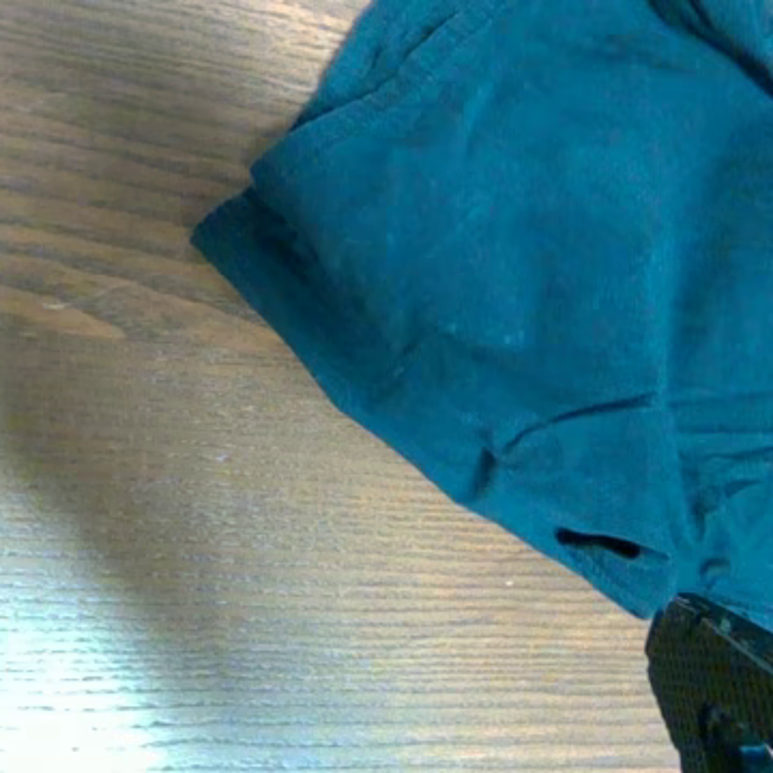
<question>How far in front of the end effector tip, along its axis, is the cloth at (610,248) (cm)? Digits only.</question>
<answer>22.4</answer>
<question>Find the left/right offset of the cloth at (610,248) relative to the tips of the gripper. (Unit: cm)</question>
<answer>right by 12.4</answer>
